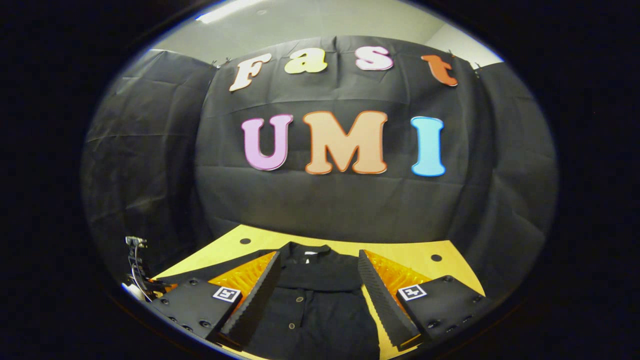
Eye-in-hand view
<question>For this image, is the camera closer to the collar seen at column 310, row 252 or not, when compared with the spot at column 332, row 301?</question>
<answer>nope</answer>
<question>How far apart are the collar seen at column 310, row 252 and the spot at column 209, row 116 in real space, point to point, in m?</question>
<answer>1.034</answer>
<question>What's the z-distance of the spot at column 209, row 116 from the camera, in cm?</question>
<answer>75.0</answer>
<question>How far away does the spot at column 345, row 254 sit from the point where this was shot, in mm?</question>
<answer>585</answer>
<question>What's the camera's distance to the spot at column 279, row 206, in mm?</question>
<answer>759</answer>
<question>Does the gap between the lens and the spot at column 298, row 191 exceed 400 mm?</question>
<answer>yep</answer>
